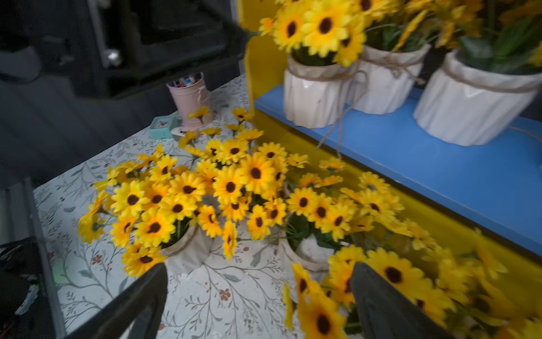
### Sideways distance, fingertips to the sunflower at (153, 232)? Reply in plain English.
11.4 cm left or so.

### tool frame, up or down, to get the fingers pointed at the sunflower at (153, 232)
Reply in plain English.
Shift down.

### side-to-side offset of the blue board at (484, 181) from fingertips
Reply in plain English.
About 23.9 cm right.

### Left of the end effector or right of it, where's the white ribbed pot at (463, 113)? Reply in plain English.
Right, no doubt.

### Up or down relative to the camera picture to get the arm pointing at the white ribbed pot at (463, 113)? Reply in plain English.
Move up in the image.

